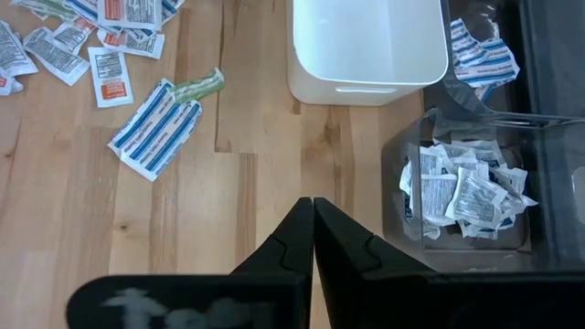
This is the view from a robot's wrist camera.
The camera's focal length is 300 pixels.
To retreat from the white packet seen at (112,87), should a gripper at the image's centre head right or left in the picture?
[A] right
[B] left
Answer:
A
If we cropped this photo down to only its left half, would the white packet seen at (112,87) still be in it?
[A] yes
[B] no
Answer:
A
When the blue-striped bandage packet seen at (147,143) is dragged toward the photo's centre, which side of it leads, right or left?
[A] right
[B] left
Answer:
A
